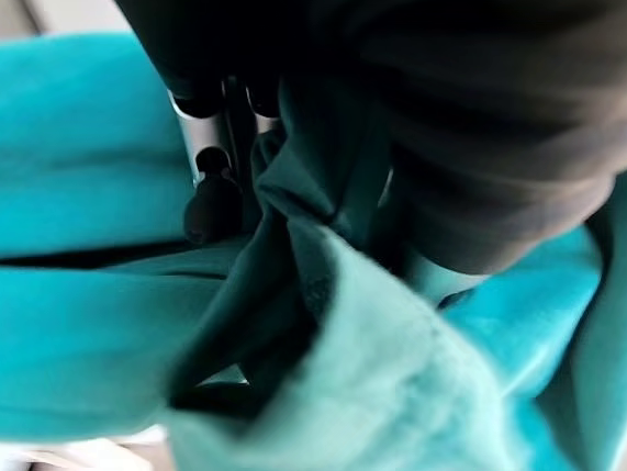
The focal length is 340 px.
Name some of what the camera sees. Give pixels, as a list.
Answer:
- teal cloth (96,337)

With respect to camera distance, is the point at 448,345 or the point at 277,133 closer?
the point at 448,345

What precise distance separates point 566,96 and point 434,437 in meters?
0.080

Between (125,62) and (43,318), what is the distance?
0.101 meters

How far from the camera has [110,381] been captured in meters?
0.105

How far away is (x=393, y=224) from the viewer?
2.75 inches

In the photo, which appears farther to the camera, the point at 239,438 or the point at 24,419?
the point at 24,419

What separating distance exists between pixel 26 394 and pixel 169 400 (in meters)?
0.052

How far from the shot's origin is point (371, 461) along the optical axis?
3.66 inches

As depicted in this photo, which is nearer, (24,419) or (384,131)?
(384,131)

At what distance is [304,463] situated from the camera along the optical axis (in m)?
0.091

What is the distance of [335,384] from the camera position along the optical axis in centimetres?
7.9

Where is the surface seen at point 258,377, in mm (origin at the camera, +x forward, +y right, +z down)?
(82, -13, 34)

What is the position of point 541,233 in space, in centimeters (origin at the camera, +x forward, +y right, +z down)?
(8.1, 5.5, -0.1)

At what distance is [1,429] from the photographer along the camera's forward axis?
0.099 m

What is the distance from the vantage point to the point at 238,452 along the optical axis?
70 millimetres

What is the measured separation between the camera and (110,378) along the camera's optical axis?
106 millimetres

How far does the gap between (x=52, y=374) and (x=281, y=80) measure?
10.8 cm
